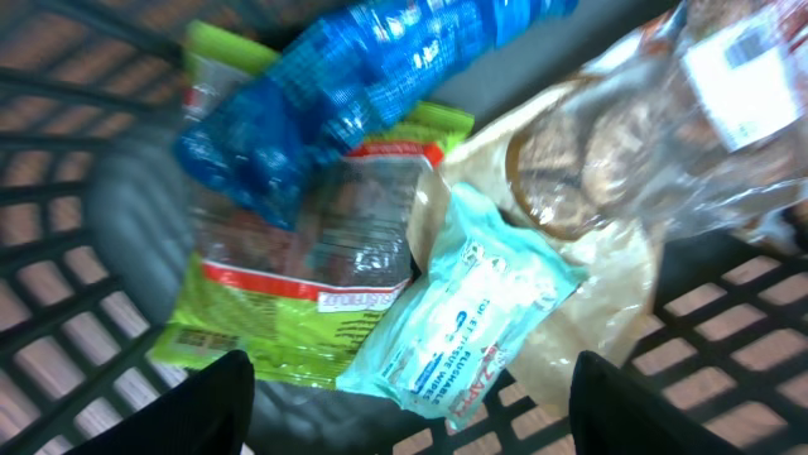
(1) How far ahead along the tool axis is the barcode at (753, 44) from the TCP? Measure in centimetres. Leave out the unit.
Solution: 12.4
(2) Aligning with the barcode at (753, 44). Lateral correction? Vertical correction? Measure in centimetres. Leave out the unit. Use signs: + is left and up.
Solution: -15.2, 6.6
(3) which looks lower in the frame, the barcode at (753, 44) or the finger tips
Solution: the finger tips
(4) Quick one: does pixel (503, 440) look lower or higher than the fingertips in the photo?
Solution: lower
